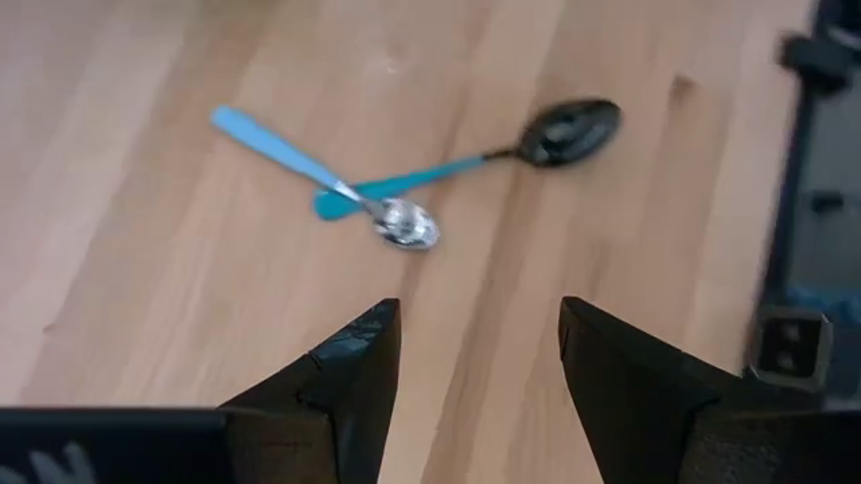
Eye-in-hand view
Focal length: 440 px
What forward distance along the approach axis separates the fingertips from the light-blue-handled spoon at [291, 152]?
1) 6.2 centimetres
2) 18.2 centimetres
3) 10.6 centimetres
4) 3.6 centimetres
2)
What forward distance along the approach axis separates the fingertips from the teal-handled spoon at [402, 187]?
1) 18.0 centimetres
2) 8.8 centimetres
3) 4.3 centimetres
1)
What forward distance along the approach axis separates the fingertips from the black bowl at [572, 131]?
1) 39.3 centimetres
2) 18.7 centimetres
2)
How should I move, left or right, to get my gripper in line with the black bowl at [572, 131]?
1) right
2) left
1)
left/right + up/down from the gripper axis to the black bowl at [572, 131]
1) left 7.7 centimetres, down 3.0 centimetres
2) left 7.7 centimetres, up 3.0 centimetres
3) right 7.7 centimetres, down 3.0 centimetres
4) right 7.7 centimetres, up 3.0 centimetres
4)
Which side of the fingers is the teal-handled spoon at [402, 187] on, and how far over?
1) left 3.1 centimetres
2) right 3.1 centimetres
1)
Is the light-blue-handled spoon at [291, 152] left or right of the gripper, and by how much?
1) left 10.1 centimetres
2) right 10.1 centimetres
1)
